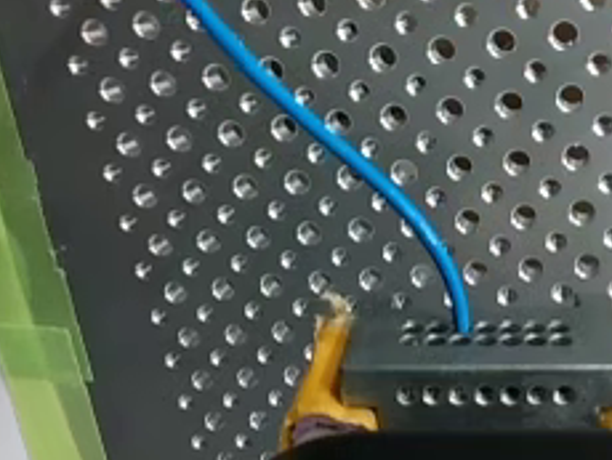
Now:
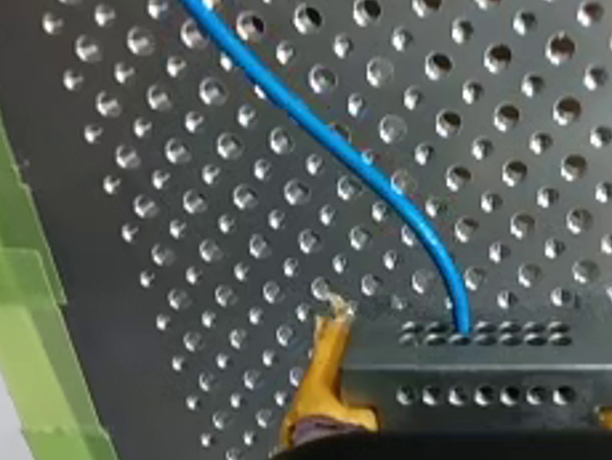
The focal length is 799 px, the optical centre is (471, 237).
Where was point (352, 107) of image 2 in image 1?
[377, 204]
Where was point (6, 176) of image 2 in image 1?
[43, 259]
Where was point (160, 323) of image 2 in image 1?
[183, 401]
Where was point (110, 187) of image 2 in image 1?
[142, 271]
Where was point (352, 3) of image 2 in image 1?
[381, 109]
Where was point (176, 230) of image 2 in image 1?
[203, 313]
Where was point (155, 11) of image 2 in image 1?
[194, 111]
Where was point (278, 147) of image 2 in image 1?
[304, 238]
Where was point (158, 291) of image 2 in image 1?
[182, 371]
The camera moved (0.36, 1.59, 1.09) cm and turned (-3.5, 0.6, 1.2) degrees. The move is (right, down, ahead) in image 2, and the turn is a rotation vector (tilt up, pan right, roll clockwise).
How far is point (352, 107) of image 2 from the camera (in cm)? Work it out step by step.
In image 1: (377, 204)
Lens distortion: small
Without the rotation = (377, 204) rotated by (3.5, -0.6, -1.2) degrees = (367, 157)
Shift in y = 157 − 107 = 50 px
Pixels from centre = 157 − 237 = -80 px
Depth = (focal length × move down − pixels from centre × move ahead) ÷ shift = (799 × 1.59 − (-80) × 1.09) ÷ 50 = (1270.41 − (-87.2)) ÷ 50 = 1357.61 ÷ 50 = 27.2 cm
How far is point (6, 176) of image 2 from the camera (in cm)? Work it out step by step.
In image 1: (43, 259)
Lens distortion: small
Without the rotation = (43, 259) rotated by (3.5, -0.6, -1.2) degrees = (32, 219)
Shift in y = 219 − 176 = 43 px
Pixels from centre = 219 − 237 = -18 px
Depth = (focal length × move down − pixels from centre × move ahead) ÷ shift = (799 × 1.59 − (-18) × 1.09) ÷ 43 = (1270.41 − (-19.62)) ÷ 43 = 1290.03 ÷ 43 = 30.0 cm
